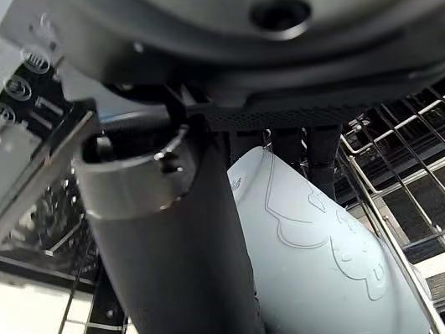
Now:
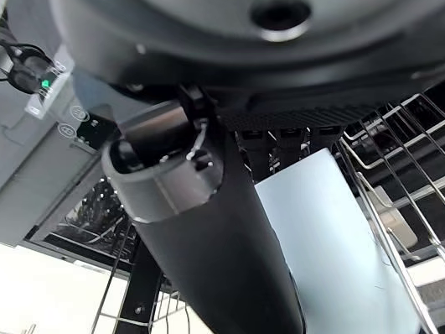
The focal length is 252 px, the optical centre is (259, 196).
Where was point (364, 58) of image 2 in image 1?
on the gripper
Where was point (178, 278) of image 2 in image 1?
on the gripper
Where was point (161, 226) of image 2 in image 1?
on the gripper
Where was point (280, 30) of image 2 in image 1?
moved
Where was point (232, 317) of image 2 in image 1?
on the gripper
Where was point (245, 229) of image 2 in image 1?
on the gripper
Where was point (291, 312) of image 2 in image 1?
on the gripper
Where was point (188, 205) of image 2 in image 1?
moved
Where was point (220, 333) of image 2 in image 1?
on the gripper
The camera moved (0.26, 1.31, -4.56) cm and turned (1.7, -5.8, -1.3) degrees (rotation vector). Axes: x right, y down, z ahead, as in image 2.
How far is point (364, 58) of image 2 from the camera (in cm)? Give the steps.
In image 1: it moves with the camera, so can't triangulate
Depth ≈ 4.7 cm
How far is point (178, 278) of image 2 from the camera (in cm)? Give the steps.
In image 1: it moves with the camera, so can't triangulate
Depth ≈ 7.2 cm
